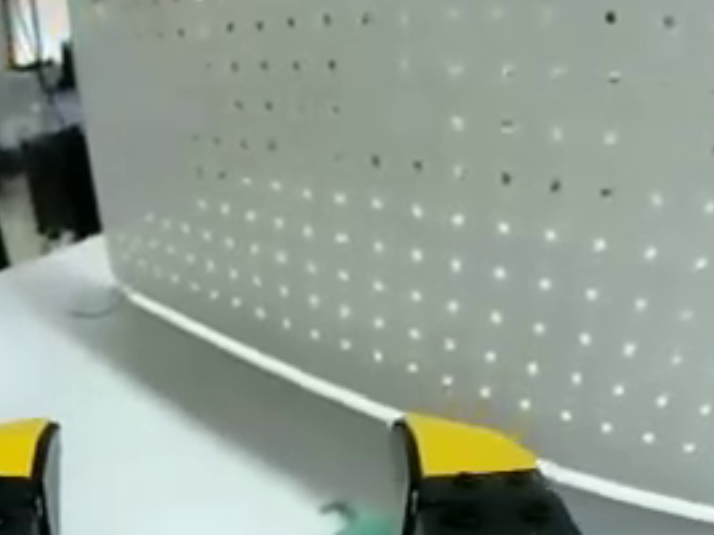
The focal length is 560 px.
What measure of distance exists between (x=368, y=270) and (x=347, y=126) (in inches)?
3.43

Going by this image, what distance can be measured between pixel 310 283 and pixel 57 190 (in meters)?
2.640

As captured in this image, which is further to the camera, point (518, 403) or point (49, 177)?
point (49, 177)

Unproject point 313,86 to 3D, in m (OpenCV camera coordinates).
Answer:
(-0.023, -0.103, 0.309)

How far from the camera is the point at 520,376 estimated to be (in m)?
0.307

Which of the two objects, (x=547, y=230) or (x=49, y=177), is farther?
(x=49, y=177)

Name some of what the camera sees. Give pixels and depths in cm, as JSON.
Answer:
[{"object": "white table", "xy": [137, 421], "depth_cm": 37.2}]

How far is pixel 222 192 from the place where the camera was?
0.390 metres

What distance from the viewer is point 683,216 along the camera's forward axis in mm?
224

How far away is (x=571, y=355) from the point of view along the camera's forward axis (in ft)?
0.930

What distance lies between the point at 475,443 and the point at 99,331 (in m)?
0.457

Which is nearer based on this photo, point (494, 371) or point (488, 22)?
point (488, 22)

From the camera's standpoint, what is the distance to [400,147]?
294mm

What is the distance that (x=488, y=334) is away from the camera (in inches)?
12.18

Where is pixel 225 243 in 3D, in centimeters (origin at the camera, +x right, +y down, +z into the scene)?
(-9.7, -1.7, 41.0)

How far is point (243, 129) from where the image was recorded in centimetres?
35.3

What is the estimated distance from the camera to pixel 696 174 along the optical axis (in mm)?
214

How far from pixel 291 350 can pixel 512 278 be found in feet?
0.610
